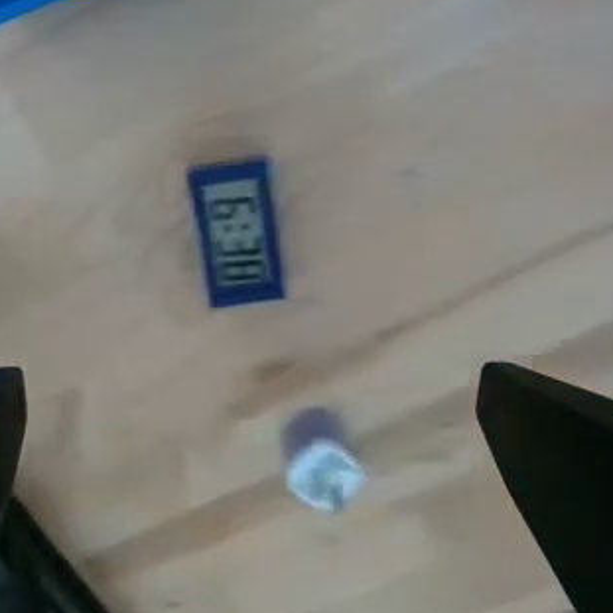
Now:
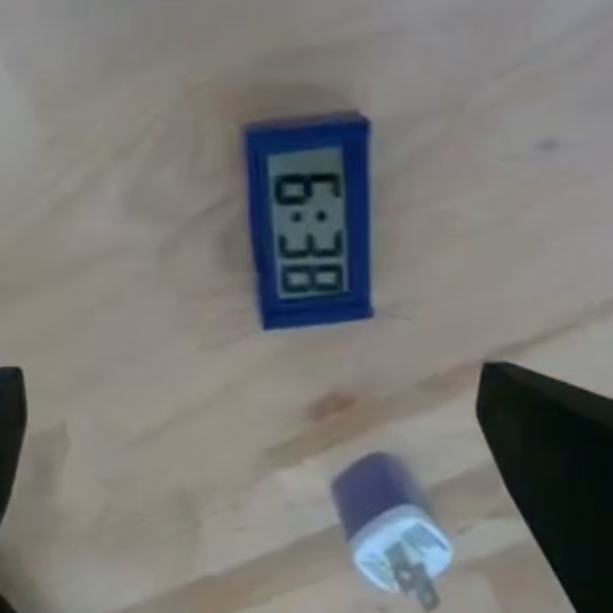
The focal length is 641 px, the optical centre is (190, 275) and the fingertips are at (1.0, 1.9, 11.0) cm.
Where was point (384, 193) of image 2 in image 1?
[291, 211]
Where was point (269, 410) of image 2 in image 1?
[225, 373]
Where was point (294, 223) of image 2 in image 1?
[226, 232]
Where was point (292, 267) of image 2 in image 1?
[228, 262]
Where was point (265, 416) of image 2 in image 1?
[223, 378]
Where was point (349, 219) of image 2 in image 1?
[264, 228]
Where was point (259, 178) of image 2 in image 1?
[199, 202]
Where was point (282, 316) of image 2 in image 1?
[224, 298]
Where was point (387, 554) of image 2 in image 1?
[313, 478]
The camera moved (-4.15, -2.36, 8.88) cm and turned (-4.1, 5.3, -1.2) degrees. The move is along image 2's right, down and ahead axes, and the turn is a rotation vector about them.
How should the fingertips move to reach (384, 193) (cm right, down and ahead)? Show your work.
Same point in image 1: (291, 211)
Lens distortion: small
With the camera's turn undone = (291, 211) rotated by (4.1, -5.3, 1.2) degrees = (233, 167)
Parallax in x = 233 − 384 = -151 px
Pixels from centre = 233 − 190 = 43 px
Depth = (focal length × move right − pixels from centre × move ahead) / parallax = (641 × (-4.15) − 43 × 8.88) / (-151) = (-2660.15 − 381.84) / (-151) = -3041.99 / (-151) = 20.1 cm
Right of the camera = (x − centre x) × depth / focal length = (384 − 190) × 20.1 / 641 = 6.1 cm
Down from the camera = (y − centre y) × depth / focal length = (193 − 275) × 20.1 / 641 = -2.6 cm
From the fingertips = (right, down, depth) − fingertips = (6.1, -2.6, 20.1) − (1.0, 1.9, 11.0) = (5.1, -4.5, 9.1) cm
Would the fingertips close on that exact spot? no
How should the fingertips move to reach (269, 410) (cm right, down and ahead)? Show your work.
Same point in image 1: (225, 373)
Lens distortion: small
With the camera's turn undone = (225, 373) rotated by (4.1, -5.3, 1.2) degrees = (164, 326)
Parallax in x = 164 − 269 = -105 px
Pixels from centre = 164 − 190 = -26 px
Depth = (focal length × move right − pixels from centre × move ahead) / parallax = (641 × (-4.15) − (-26) × 8.88) / (-105) = (-2660.15 − (-230.88)) / (-105) = -2429.27 / (-105) = 23.1 cm
Right of the camera = (x − centre x) × depth / focal length = (269 − 190) × 23.1 / 641 = 2.8 cm
Down from the camera = (y − centre y) × depth / focal length = (410 − 275) × 23.1 / 641 = 4.9 cm
From the fingertips = (right, down, depth) − fingertips = (2.8, 4.9, 23.1) − (1.0, 1.9, 11.0) = (1.8, 3.0, 12.1) cm
Would the fingertips close on that exact spot? no
